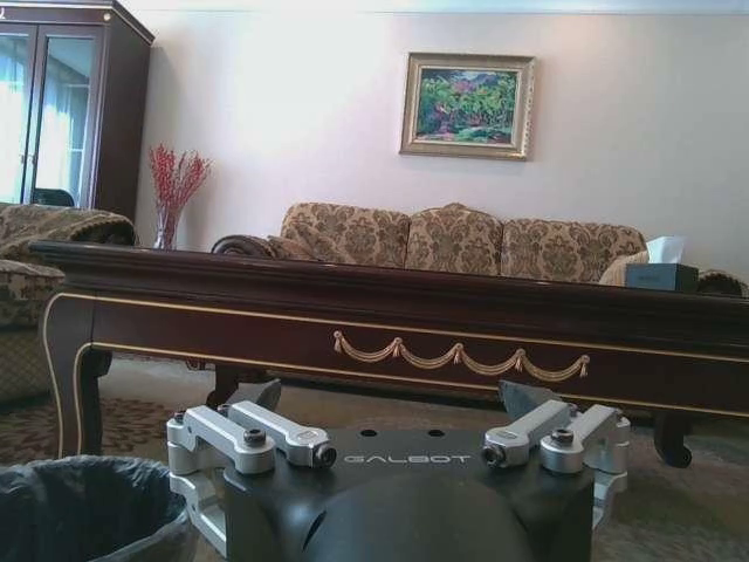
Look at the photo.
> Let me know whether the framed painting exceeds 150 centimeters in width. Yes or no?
No
